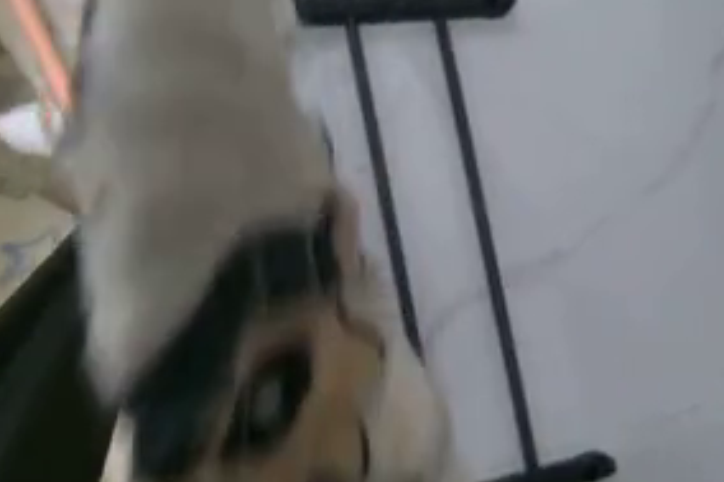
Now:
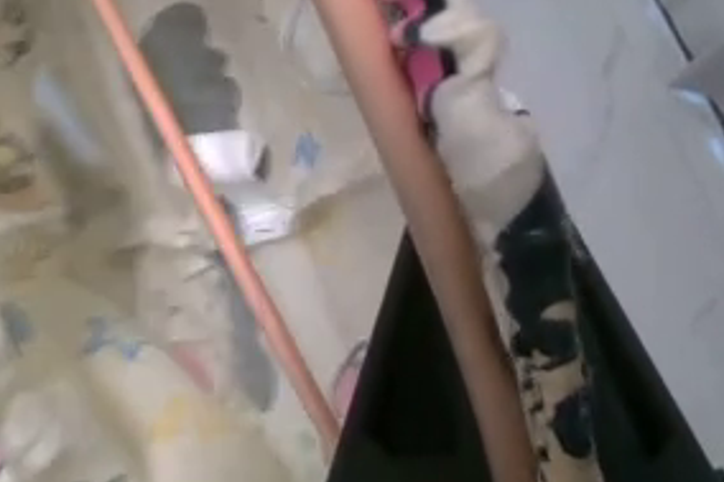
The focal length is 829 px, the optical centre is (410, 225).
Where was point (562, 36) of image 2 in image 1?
[676, 20]
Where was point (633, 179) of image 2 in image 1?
[714, 187]
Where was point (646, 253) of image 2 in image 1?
[709, 267]
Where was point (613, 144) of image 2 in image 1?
[702, 146]
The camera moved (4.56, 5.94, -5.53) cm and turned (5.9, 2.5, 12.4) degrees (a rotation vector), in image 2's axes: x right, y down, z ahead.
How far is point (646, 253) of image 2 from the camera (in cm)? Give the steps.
Match in image 1: (709, 267)
Lens distortion: small
With the camera's turn undone = (709, 267) rotated by (-5.9, -2.5, -12.4) degrees = (682, 290)
Disparity in y = 290 - 253 = 37 px
Pixels from centre = 290 - 225 = 65 px
Depth = (focal length × move down - pixels from centre × move ahead) / disparity = (829 × 5.94 - 65 × (-5.53)) / 37 = (4924.26 - (-359.45)) / 37 = 5283.71 / 37 = 142.8 cm
